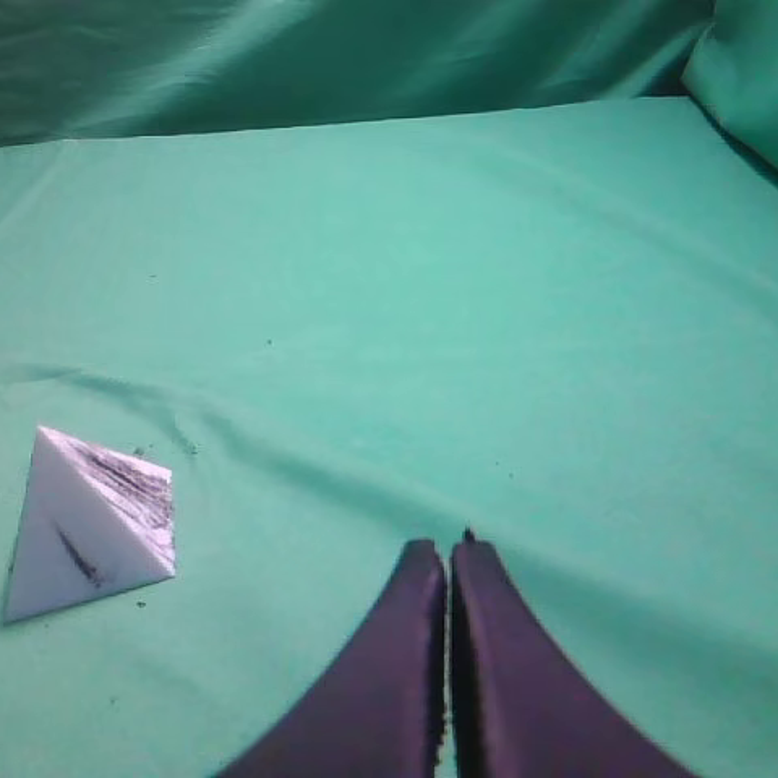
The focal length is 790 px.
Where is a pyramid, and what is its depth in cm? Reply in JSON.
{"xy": [96, 525], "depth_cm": 32.0}
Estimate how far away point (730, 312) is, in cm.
42.3
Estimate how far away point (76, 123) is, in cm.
68.0
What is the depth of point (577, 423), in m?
0.363
